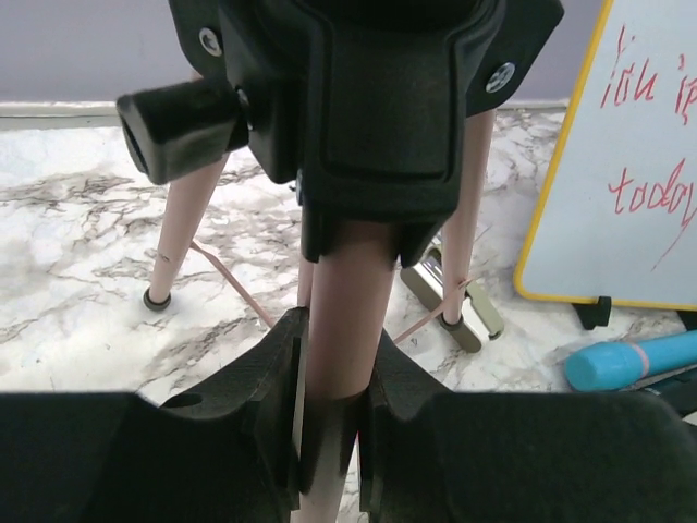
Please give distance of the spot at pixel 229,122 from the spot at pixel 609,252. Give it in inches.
approximately 16.9 inches
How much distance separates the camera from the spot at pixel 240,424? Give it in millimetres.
approximately 65 millimetres
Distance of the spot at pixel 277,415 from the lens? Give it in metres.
approximately 0.094 metres
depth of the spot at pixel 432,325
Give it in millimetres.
approximately 401 millimetres
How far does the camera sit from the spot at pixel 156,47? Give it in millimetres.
approximately 415 millimetres
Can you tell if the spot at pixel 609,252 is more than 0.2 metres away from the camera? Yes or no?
yes
